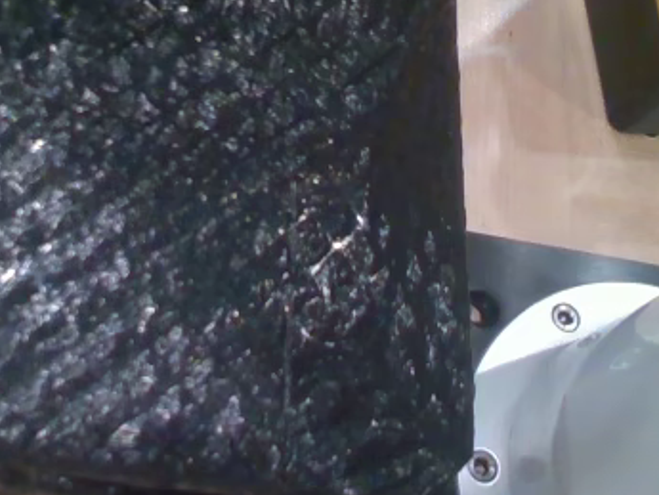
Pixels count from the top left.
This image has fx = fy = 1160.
What's the distance to the surface at (214,172) from the camera position?
A) 19.8 inches
B) 9.3 inches
Answer: B)
i need the depth for the surface at (319,262)
A) 5.3 inches
B) 9.3 inches
Answer: B)
the camera and the surface at (331,409) less than 4 inches apart?
A) No
B) Yes
Answer: A)
Can you measure the surface at (388,283) to the surface at (329,67)?
A) 1.4 inches
B) 2.0 inches
C) 0.7 inches
D) 1.0 inches
Answer: B)
Depth reading at the surface at (329,67)?
A) 10.2 inches
B) 16.5 inches
Answer: A)
Say how far the surface at (335,140) is from the surface at (423,281).
A) 1.4 inches
B) 3.3 inches
C) 2.1 inches
D) 5.1 inches
Answer: A)
